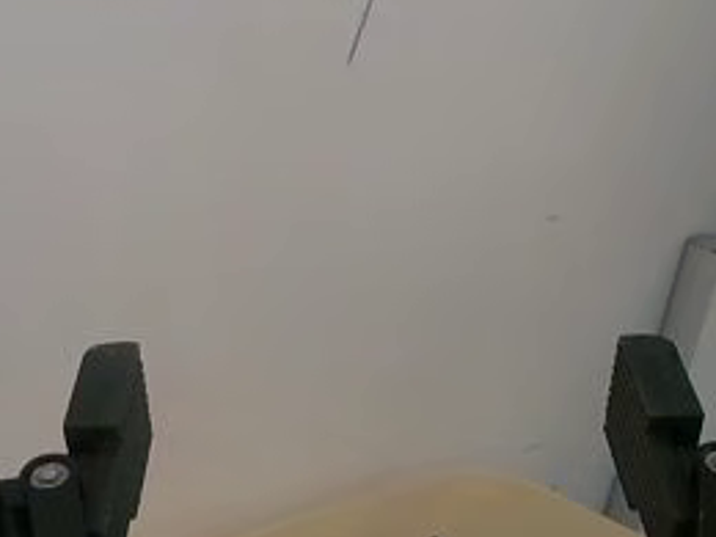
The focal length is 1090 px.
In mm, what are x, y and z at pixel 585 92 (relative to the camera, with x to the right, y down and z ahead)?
(136, -106, 654)

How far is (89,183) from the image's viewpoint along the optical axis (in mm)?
439

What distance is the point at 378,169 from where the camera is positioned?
557mm

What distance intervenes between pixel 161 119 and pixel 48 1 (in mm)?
73

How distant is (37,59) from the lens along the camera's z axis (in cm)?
40.2

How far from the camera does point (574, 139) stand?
26.18 inches

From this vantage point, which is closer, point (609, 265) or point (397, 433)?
point (397, 433)

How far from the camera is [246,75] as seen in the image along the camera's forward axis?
475mm

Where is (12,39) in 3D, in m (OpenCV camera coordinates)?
(-0.126, -0.083, 0.393)

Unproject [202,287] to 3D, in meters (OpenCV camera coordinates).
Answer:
(-0.072, 0.009, 0.504)

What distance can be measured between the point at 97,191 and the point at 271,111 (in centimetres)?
9.2

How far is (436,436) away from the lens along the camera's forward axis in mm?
683

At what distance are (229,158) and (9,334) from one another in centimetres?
12.3

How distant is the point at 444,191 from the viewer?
0.601 metres

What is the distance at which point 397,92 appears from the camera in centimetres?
54.5

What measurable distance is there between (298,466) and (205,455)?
0.238 feet

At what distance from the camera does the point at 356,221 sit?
1.837 feet

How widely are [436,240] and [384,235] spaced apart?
0.145ft

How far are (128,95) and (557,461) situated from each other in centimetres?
48.9
